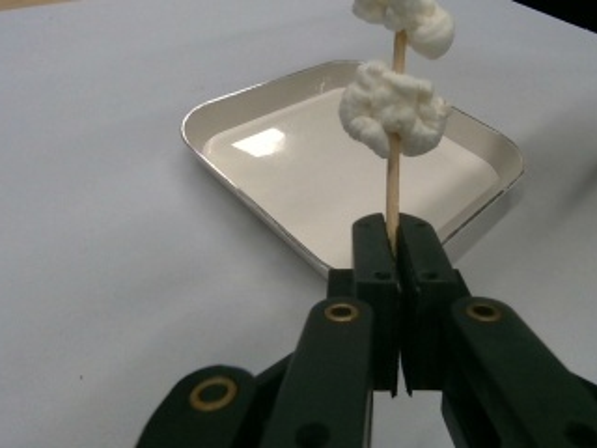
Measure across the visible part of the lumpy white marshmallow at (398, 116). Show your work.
Real size ≈ 3.0 cm
Opposite edges: (344, 95), (441, 133)
Size in pixels = √((441 − 344)² + (133 − 95)²) = 104 px
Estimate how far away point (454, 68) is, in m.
0.34
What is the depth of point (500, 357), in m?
0.06
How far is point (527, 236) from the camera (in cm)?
21.0
